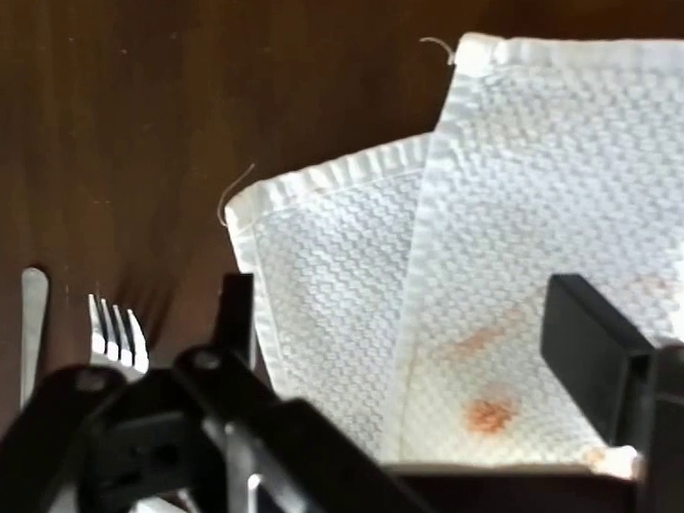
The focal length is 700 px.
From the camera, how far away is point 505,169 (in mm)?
238

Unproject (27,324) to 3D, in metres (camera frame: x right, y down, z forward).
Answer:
(-0.145, 0.031, 0.314)

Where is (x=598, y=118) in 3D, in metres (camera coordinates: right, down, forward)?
(0.080, -0.044, 0.229)

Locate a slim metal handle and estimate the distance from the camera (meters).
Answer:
(35, 314), 0.311 meters

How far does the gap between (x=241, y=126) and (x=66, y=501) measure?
7.57 inches

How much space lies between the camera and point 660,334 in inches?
9.76

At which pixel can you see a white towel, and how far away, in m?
(547, 195), 0.240 m

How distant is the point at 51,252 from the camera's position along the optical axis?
0.981 ft

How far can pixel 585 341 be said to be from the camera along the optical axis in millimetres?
150

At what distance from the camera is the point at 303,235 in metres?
0.263

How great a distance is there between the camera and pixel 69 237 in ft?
0.967

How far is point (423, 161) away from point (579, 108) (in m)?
0.052

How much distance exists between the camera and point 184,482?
119 millimetres

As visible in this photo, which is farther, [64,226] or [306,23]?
[64,226]

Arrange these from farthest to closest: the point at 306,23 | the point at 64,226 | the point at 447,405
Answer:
1. the point at 64,226
2. the point at 447,405
3. the point at 306,23

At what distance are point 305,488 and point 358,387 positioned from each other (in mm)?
194

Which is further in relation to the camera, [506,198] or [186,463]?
[506,198]

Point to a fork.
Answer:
[119, 339]

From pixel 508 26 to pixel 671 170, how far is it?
0.222 ft

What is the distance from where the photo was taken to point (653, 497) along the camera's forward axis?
8.5 cm
